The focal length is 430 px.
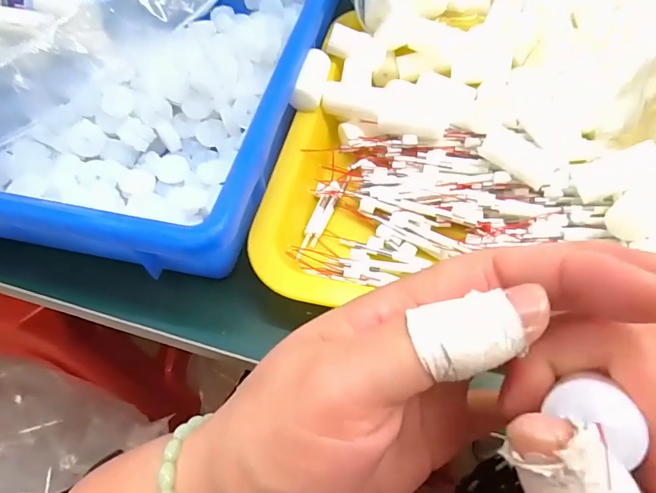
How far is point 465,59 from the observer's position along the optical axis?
0.313 metres

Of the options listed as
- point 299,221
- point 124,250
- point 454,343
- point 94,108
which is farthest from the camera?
point 94,108

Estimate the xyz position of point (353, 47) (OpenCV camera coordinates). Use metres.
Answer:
(0.018, -0.141, 0.306)

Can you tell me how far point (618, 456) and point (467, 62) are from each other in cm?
28.6

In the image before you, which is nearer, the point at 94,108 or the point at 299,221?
the point at 299,221

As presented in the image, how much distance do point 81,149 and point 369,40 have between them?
0.683ft

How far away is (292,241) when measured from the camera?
9.89 inches

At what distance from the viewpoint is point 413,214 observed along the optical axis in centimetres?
25.8

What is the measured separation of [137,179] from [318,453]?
22.4cm

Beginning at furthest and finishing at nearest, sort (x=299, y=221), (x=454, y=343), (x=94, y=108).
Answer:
1. (x=94, y=108)
2. (x=299, y=221)
3. (x=454, y=343)

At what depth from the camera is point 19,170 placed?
0.257 m

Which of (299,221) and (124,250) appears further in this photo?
(299,221)

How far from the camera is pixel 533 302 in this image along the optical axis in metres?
0.107

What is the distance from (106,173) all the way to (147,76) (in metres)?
0.079

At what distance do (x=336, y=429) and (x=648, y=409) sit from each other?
0.076 m

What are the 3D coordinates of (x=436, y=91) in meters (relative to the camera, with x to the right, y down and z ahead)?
(0.078, -0.111, 0.311)

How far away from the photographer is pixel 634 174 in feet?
0.765

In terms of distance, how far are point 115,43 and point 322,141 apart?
0.541 ft

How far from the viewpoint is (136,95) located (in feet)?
0.967

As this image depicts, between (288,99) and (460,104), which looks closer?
(288,99)

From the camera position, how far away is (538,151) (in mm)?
260

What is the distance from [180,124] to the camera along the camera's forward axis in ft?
0.965

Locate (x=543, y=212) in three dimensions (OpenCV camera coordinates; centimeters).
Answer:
(12.4, -2.0, 24.8)
